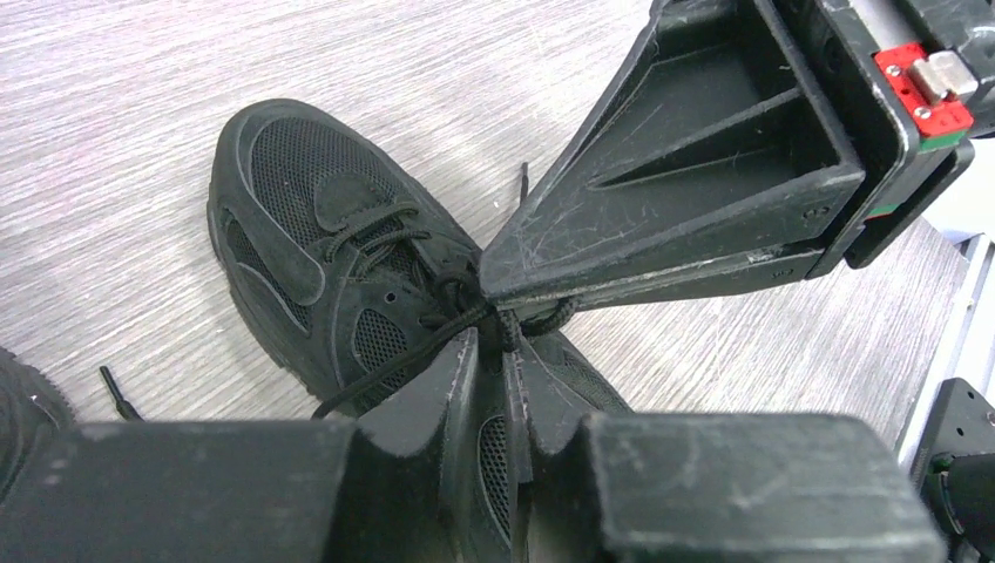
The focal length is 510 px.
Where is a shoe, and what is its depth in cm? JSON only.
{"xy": [337, 239], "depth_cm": 18.9}
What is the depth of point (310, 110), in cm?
22.2
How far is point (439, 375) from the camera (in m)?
0.11
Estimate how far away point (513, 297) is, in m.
0.12
